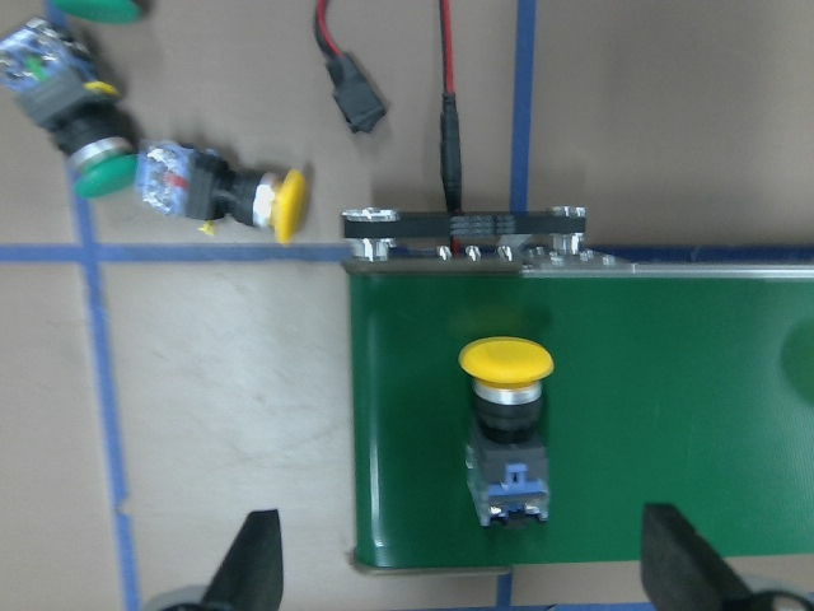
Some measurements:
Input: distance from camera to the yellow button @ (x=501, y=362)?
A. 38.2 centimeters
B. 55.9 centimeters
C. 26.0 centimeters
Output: C.
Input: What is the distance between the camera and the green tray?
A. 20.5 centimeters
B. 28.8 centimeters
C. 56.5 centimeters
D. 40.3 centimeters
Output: B.
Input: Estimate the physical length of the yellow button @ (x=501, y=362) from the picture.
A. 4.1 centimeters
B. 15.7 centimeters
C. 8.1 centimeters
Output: A.
